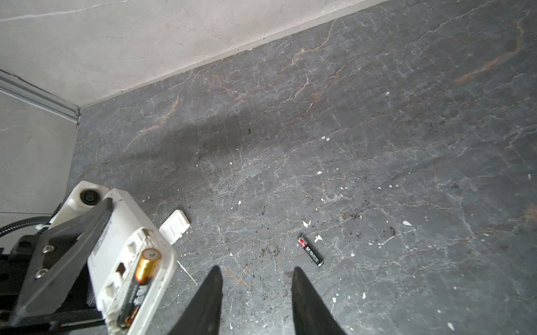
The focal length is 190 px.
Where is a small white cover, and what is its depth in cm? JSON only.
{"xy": [175, 226], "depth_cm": 33.9}
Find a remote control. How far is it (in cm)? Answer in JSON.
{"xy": [122, 246], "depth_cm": 12.4}
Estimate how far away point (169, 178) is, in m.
0.379
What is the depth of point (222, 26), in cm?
37.5
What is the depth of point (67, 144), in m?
0.564
